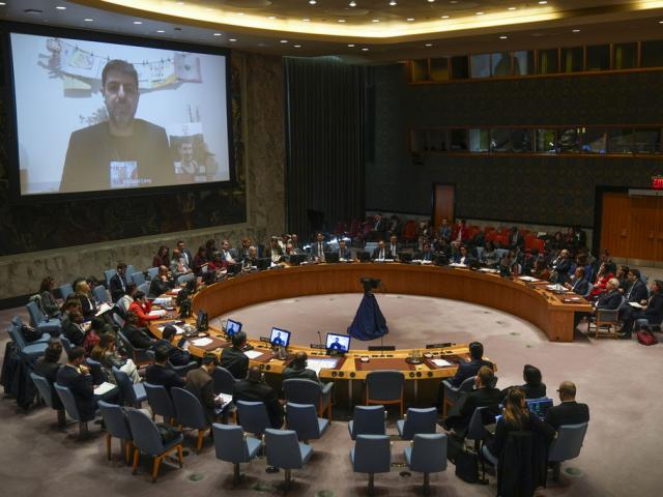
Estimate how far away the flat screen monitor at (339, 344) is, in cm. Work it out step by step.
Edge pixels: (325, 343), (350, 343)
Real span ~ 32.8 cm
Apparent span = 350 - 325 = 25 px
Focal length ~ 680 px
Distance from the camera = focal length * real span / apparent span = 680 * 32.8 / 25 = 892.2 cm
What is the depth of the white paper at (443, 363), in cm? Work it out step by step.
Edge pixels: (432, 363), (452, 363)
Real span ~ 24.0 cm
Apparent span = 452 - 432 = 20 px
Distance from the camera = focal length * real span / apparent span = 680 * 24.0 / 20 = 816.0 cm
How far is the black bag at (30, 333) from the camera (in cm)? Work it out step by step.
Edge pixels: (21, 333), (41, 333)
Real span ~ 29.2 cm
Apparent span = 41 - 21 = 20 px
Distance from the camera = focal length * real span / apparent span = 680 * 29.2 / 20 = 992.8 cm
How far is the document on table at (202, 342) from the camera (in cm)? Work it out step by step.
Edge pixels: (191, 341), (212, 341)
Real span ~ 29.9 cm
Apparent span = 212 - 191 = 21 px
Distance from the camera = focal length * real span / apparent span = 680 * 29.9 / 21 = 968.2 cm
